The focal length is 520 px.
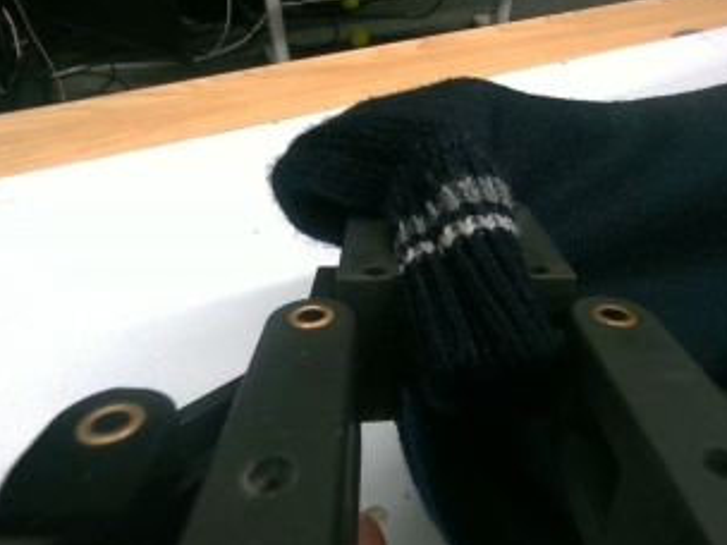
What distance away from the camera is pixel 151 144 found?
324 mm

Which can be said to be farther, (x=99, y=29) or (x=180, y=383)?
(x=99, y=29)

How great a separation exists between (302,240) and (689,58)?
1.009ft

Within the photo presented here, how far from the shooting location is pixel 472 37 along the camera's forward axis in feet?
1.350

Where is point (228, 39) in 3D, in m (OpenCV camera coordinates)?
(-0.410, -0.714, 1.622)

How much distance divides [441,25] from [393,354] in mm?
1934

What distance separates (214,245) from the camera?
0.797 feet

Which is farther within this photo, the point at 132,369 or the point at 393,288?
the point at 132,369

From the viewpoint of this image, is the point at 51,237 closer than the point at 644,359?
No

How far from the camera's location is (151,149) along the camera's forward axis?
0.956 ft

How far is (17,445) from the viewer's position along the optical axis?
18.7 centimetres

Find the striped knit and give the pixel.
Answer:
[455, 242]

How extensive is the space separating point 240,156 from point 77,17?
158.5 cm

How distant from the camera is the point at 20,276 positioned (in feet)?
0.773

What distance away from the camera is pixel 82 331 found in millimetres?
216

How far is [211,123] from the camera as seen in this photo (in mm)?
337

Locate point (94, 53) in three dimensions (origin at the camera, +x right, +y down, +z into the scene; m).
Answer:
(-0.799, -0.654, 1.612)

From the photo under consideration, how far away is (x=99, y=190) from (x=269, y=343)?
234 mm
